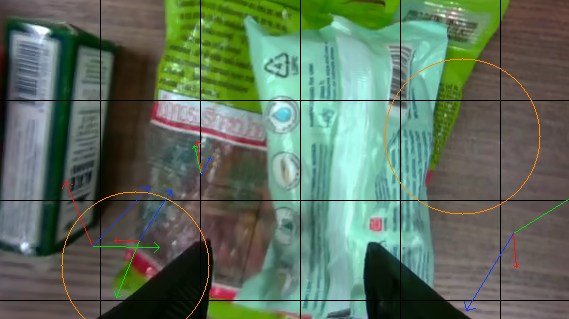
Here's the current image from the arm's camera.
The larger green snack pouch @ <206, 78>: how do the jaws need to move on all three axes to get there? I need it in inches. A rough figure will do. left by 1 in, up by 2 in, forward by 2 in
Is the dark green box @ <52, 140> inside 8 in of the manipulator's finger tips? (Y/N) Y
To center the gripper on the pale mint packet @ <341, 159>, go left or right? right
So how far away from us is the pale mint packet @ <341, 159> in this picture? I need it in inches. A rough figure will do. roughly 4 in
